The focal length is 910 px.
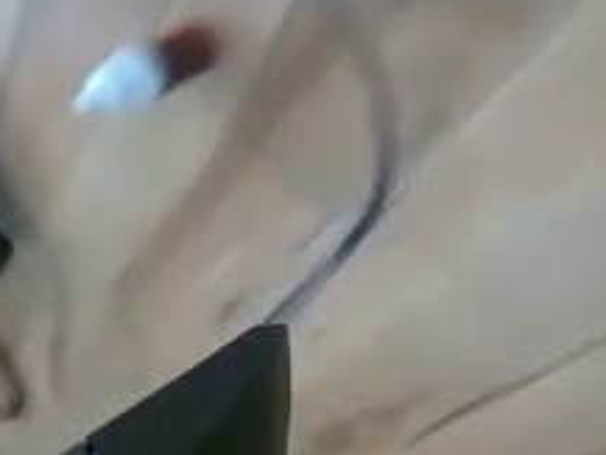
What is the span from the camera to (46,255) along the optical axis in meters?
0.462

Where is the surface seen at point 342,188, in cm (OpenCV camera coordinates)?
(1.4, -1.3, 31.0)

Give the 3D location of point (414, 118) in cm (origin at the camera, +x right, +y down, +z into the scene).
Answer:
(3.5, -3.3, 27.5)

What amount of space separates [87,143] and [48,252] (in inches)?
3.46

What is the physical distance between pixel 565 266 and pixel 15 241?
304 millimetres

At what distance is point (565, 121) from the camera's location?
0.242 metres

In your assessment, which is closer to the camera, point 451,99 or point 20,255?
point 451,99

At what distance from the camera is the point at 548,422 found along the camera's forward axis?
0.983ft

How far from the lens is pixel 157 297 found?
0.416m

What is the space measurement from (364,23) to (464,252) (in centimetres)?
7.8

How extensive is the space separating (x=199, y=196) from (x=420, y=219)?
104 mm

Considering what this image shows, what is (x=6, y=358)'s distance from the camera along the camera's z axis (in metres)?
0.552

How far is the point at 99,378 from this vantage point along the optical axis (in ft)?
1.605

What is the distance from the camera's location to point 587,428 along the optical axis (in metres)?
0.290

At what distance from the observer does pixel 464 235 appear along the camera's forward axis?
0.934ft

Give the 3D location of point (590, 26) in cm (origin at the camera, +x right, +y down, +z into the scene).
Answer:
(7.4, -5.2, 22.5)

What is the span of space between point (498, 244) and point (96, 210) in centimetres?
20.4

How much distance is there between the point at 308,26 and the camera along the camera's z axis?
28.5 cm

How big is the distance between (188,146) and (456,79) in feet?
0.418
